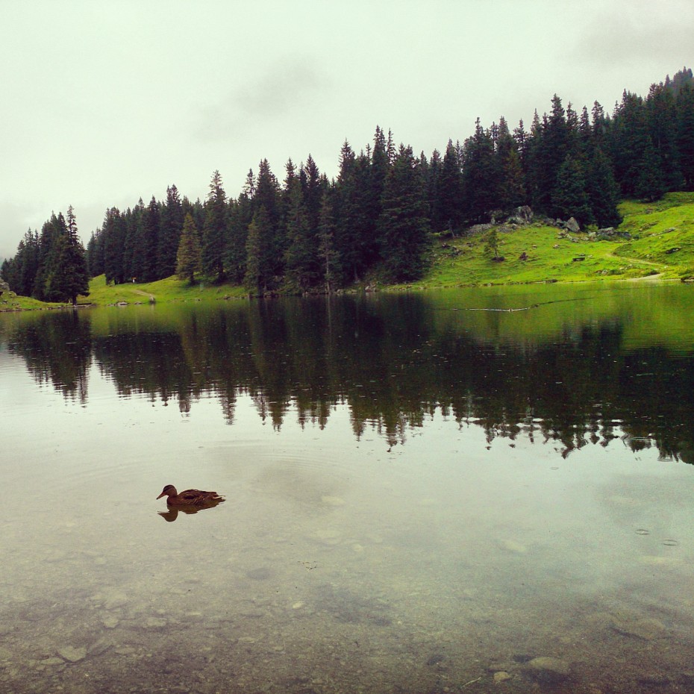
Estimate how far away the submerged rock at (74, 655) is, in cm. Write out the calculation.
Edges: (57, 652), (86, 654)
Real size ~ 30.3 cm
Size in pixels = sqrt((86 - 57)**2 + (654 - 652)**2) = 29 px
Focal length ~ 550 px
Distance = focal length * real size / size in pixels = 550 * 30.3 / 29 = 574.7 cm
